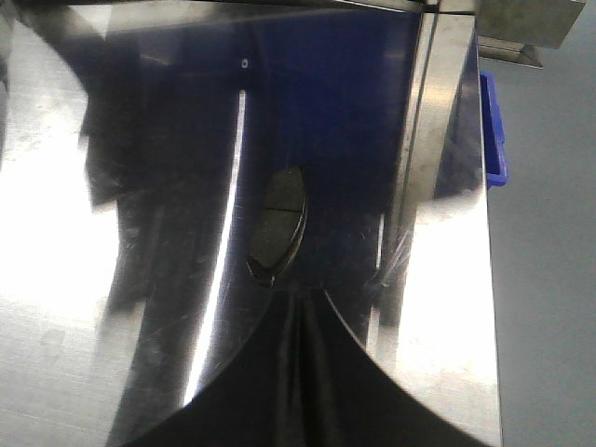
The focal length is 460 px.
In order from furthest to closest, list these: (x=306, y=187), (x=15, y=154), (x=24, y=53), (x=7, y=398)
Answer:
(x=24, y=53) → (x=15, y=154) → (x=306, y=187) → (x=7, y=398)

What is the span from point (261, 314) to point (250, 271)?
3.6 cm

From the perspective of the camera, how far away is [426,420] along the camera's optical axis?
0.064 metres

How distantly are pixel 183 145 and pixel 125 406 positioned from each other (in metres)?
0.235

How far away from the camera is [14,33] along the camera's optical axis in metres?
0.571

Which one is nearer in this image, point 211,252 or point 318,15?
point 211,252

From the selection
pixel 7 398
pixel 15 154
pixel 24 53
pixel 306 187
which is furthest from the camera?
pixel 24 53

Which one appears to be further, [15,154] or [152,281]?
[15,154]

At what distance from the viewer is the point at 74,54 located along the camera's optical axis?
1.765 feet

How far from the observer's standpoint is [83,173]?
0.419 m

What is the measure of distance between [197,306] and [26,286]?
0.435 ft

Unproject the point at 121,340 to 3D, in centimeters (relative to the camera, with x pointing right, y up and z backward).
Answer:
(-12.1, -9.2, -31.8)

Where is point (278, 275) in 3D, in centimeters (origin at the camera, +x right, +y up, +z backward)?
(-1.4, -5.1, -34.5)

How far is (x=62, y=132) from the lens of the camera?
45.4cm

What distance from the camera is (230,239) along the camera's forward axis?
367 mm

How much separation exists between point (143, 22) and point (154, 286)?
38.0 cm

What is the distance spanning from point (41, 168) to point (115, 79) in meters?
0.136

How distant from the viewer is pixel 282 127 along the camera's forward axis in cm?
44.9

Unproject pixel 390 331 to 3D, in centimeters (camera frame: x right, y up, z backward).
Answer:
(6.4, -8.5, -31.5)

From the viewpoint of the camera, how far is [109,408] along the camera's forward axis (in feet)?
0.955

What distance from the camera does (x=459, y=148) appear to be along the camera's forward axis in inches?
16.48

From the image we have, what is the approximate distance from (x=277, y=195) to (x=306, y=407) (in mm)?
285

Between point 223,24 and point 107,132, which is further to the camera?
point 223,24
